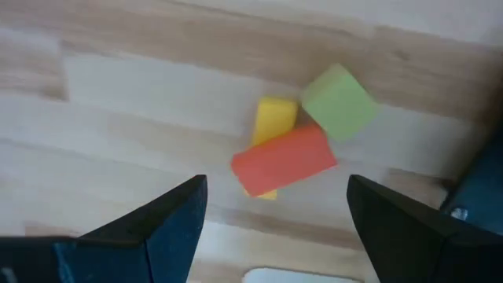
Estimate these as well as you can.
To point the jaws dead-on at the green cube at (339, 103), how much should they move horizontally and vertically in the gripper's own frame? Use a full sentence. In the gripper frame, pointing the fingers straight at the green cube at (339, 103) calls for a shift of 1.5 inches to the right and 1.1 inches up.
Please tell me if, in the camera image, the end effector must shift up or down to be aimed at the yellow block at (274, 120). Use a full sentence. Pointing the TCP at the yellow block at (274, 120) means moving it in the image up.
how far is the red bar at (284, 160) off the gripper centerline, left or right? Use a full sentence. The horizontal offset in the image from the tool tip to the red bar at (284, 160) is 0.3 inches to the right.
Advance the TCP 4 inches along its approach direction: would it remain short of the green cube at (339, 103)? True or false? False
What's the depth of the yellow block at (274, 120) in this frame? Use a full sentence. The yellow block at (274, 120) has a depth from the camera of 6.5 inches.
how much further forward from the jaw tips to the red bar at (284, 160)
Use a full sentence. The along-axis distance from the fingertips to the red bar at (284, 160) works out to 2.0 inches.
